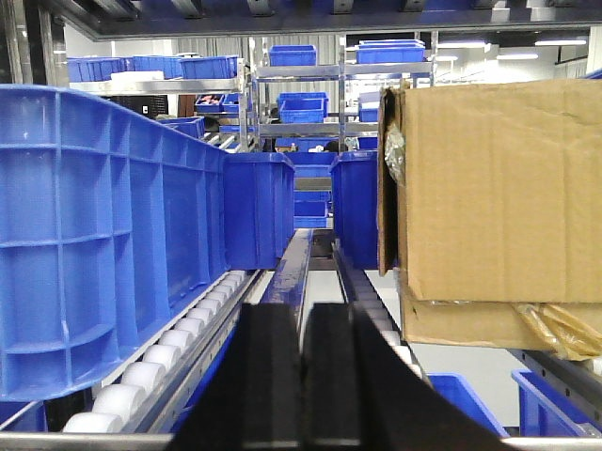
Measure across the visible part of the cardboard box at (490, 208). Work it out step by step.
True size ≈ 19.7 cm
Edge pixels: (490, 85), (490, 345)
Size in pixels = 345 - 85 = 260 px
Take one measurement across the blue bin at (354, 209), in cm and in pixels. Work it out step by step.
True size ≈ 16.2 cm
Edge pixels: (354, 152), (354, 264)
Size in pixels = 264 - 152 = 112 px
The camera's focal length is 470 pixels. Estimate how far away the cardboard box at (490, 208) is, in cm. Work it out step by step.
Depth = focal length × true size / size in pixels = 470 × 19.7 / 260 = 35.6 cm
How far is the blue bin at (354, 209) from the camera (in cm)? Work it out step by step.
Depth = focal length × true size / size in pixels = 470 × 16.2 / 112 = 68.0 cm
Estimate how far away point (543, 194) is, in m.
0.346
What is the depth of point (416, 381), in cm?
8.2
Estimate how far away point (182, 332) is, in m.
0.402
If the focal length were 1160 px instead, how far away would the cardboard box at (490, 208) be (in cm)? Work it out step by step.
Depth = focal length × true size / size in pixels = 1160 × 19.7 / 260 = 87.9 cm
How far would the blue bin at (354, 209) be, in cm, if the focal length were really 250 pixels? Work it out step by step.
Depth = focal length × true size / size in pixels = 250 × 16.2 / 112 = 36.2 cm
